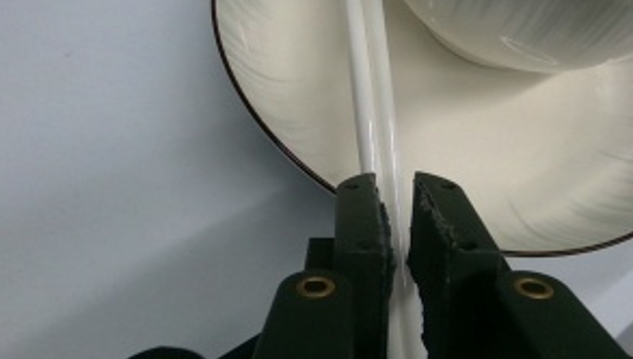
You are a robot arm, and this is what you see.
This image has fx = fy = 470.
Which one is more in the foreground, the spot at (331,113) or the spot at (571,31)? the spot at (571,31)
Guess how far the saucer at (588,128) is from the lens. around 17 centimeters
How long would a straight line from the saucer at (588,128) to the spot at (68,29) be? around 20 centimeters
